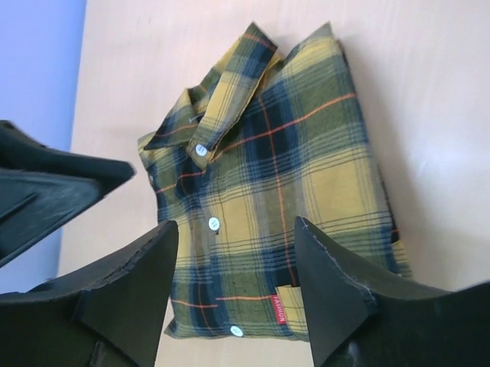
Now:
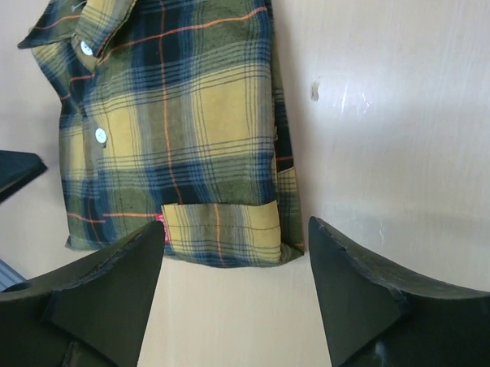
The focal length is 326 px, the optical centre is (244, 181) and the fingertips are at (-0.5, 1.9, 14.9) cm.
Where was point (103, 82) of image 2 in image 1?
[218, 176]
